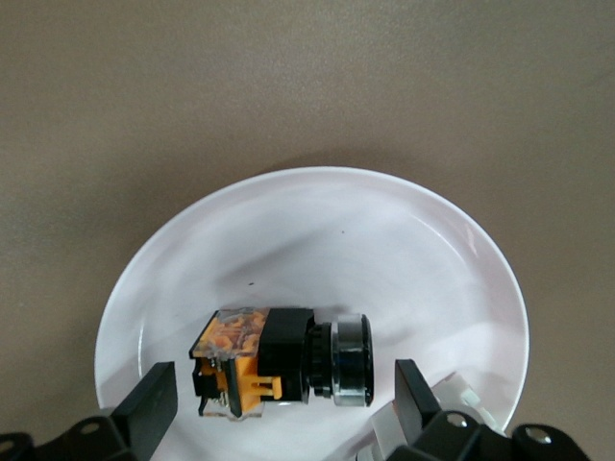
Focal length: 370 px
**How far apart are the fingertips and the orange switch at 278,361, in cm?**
3.3

